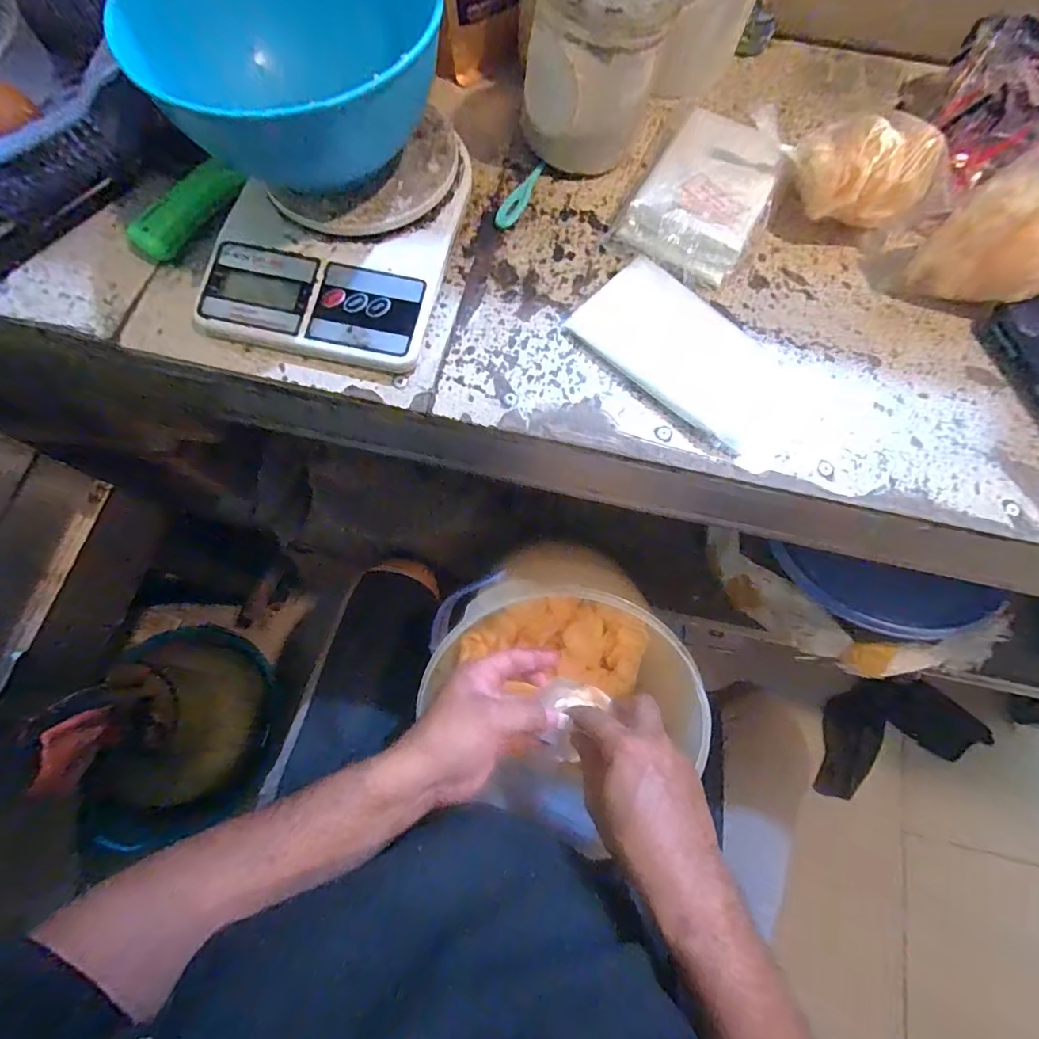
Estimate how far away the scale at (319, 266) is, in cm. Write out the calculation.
Edge pixels: (430, 107), (347, 366)
True size ≈ 18.7 cm
Size in pixels = sqrt((430 - 347)^2 + (366 - 107)^2) = 272 px
Focal length ≈ 490 px
Distance from the camera = focal length * true size / size in pixels = 490 * 18.7 / 272 = 33.7 cm
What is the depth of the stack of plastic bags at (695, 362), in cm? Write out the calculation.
Edge pixels: (599, 289), (803, 437)
True size ≈ 17.0 cm
Size in pixels = sqrt((803 - 599)^2 + (437 - 289)^2) = 252 px
Distance from the camera = focal length * true size / size in pixels = 490 * 17.0 / 252 = 33.1 cm
